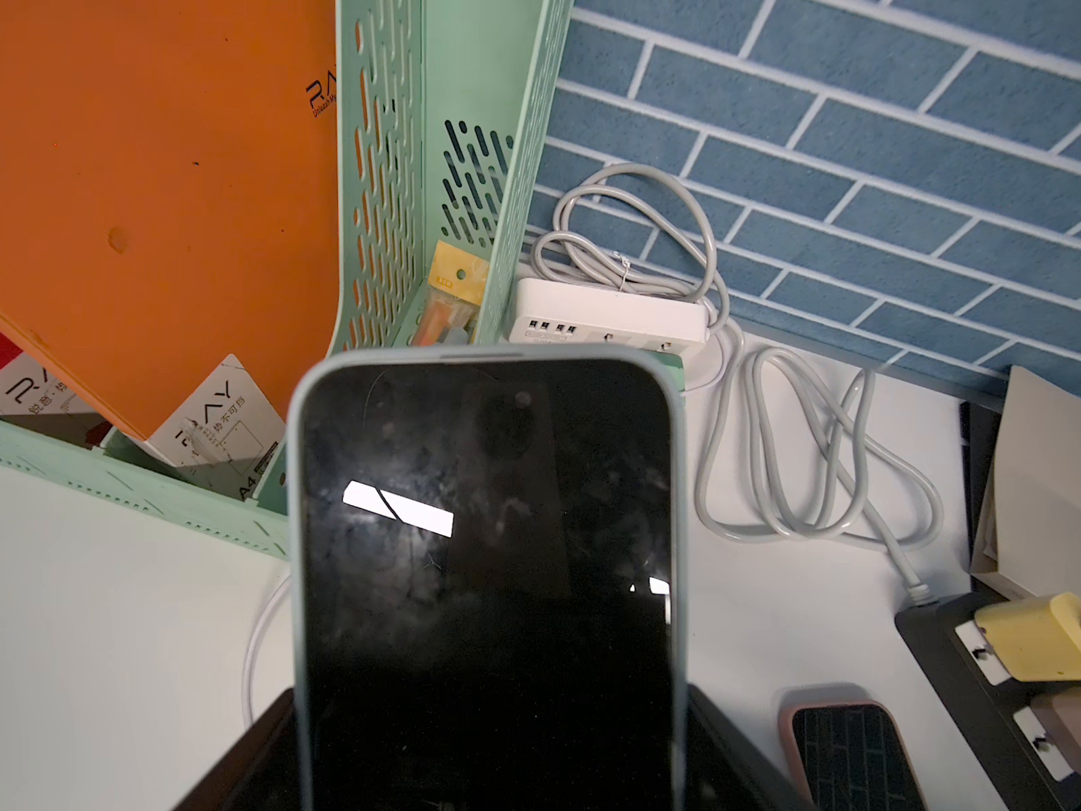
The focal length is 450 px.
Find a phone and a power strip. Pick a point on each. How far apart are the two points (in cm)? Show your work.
Phone: pixel (845, 751), depth ≈ 27.7 cm
Power strip: pixel (560, 314), depth ≈ 35.5 cm
Gap in the image plane ≈ 31.4 cm
Depth gap = 35.5 - 27.7 = 7.8 cm
Total distance = √(gap in the image plane² + depth gap²) = √(31.4² + 7.8²) = 32.4 cm
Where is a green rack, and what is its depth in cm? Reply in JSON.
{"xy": [447, 69], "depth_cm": 27.9}
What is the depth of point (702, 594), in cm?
32.1
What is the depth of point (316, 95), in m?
0.25
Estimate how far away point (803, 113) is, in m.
0.33
